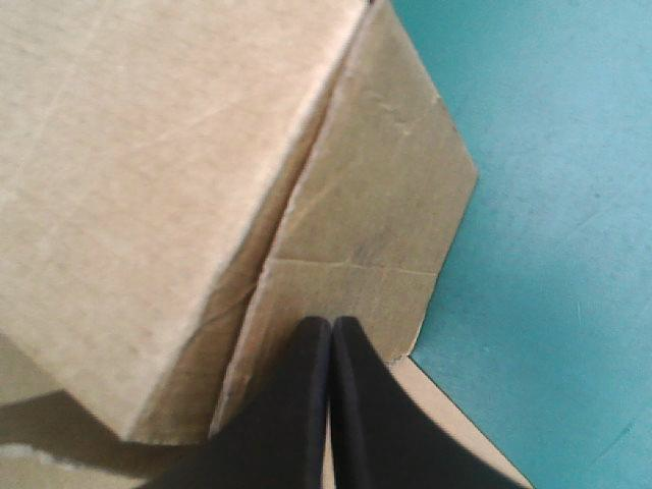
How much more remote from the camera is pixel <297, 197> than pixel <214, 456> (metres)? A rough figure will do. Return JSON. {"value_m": 0.03}
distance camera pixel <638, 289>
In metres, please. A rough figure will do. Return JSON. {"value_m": 0.23}
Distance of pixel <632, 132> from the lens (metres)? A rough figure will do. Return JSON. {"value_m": 0.24}
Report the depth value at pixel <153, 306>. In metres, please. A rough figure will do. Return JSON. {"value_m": 0.09}
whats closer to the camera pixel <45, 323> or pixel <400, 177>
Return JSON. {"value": "pixel <45, 323>"}
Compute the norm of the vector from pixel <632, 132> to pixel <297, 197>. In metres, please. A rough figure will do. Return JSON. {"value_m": 0.21}
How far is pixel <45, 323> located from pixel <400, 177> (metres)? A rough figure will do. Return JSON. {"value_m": 0.09}
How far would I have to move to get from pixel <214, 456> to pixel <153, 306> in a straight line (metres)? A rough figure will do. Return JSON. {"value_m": 0.04}
